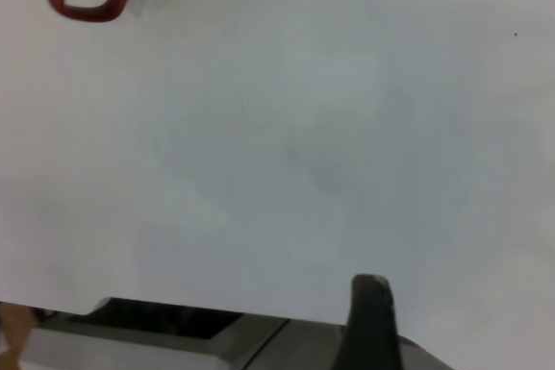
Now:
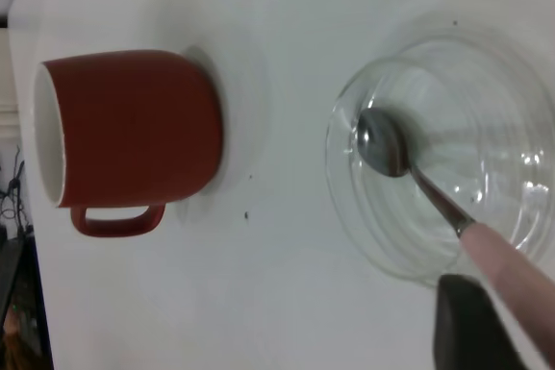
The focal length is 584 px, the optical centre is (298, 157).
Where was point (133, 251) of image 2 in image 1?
[61, 70]
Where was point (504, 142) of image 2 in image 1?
out of view
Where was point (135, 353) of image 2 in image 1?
[69, 173]
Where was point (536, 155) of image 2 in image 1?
out of view
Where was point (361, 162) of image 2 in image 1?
out of view
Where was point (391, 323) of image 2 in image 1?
[394, 19]
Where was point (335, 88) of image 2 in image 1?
out of view
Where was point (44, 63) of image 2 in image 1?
out of view
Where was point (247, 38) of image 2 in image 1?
out of view
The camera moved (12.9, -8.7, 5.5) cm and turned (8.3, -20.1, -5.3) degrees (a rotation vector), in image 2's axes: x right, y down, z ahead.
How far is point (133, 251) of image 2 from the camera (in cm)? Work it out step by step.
In image 1: (61, 70)
Lens distortion: small
With the camera's turn undone = (61, 70) rotated by (-8.3, 20.1, 5.3) degrees = (284, 148)
Parallax in x = 284 − 133 = 151 px
Pixels from centre = 284 − 298 = -14 px
Depth = (focal length × move right − pixels from centre × move ahead) ÷ parallax = (584 × 12.9 − (-14) × 5.5) ÷ 151 = (7533.6 − (-77)) ÷ 151 = 7610.6 ÷ 151 = 50.4 cm
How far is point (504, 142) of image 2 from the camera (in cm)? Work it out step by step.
In image 1: out of view, so can't triangulate
Depth by eye ≈ 18.4 cm
